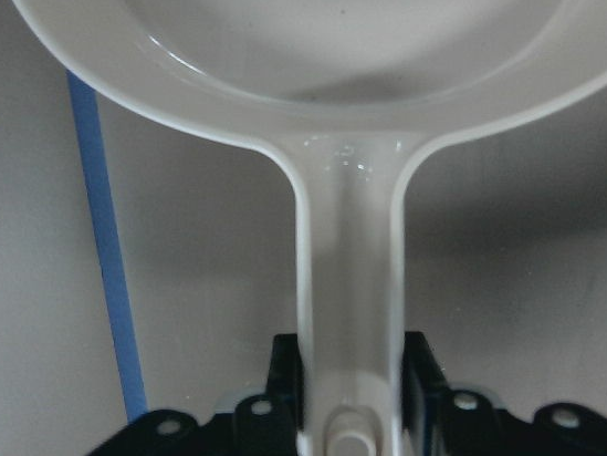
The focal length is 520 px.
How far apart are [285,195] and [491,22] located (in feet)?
0.326

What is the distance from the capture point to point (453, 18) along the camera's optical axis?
18.6 centimetres

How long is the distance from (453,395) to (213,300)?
129 mm

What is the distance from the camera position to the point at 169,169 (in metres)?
0.209

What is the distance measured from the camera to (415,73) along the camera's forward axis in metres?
0.191

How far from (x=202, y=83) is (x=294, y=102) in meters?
0.034

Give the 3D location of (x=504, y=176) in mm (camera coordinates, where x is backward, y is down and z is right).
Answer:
(-212, -21, 83)

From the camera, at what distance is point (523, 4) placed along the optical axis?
18.2 centimetres

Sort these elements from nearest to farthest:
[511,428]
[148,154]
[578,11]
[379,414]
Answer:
[511,428] → [379,414] → [578,11] → [148,154]

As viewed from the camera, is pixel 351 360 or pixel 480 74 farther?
pixel 480 74

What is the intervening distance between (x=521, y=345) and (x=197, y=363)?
143 mm

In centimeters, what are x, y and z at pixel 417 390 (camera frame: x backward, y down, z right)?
(-12.3, 3.9, 2.7)

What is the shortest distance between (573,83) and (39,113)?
191 mm

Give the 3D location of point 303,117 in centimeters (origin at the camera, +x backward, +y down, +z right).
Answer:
(-18.4, -3.9, 0.0)

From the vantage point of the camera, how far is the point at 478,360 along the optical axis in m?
0.229

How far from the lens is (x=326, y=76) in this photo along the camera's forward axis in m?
0.194

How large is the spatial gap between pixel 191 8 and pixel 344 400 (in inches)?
5.75

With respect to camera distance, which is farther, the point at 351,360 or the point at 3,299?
the point at 3,299

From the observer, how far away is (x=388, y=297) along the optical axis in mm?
154

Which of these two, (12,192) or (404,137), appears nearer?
(404,137)

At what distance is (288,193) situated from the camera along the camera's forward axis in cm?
21.2

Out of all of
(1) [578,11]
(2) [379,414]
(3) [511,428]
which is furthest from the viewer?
(1) [578,11]

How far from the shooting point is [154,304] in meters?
0.220
